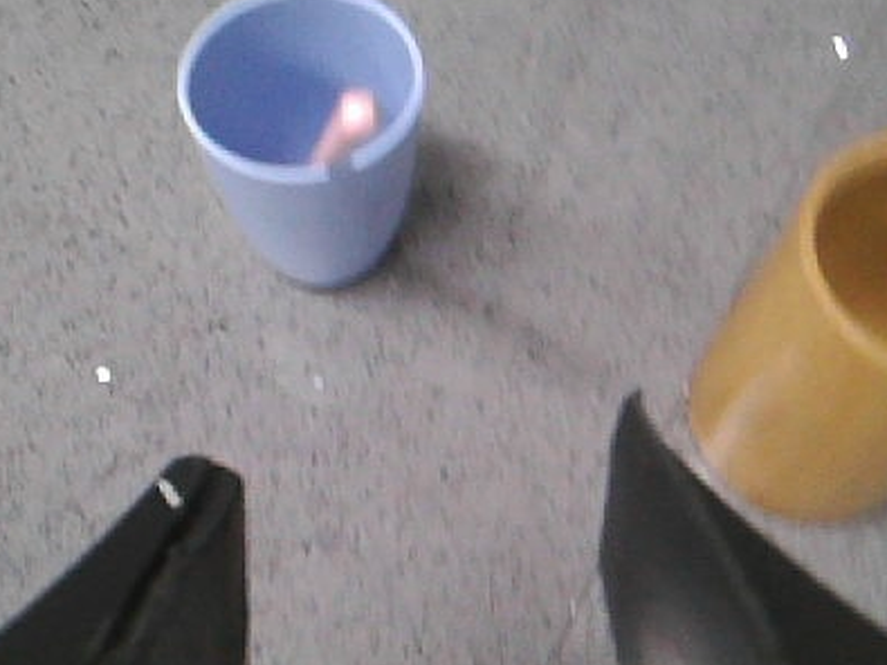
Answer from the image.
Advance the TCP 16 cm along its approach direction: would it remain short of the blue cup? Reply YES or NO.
YES
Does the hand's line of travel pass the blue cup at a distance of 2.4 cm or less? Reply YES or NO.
NO
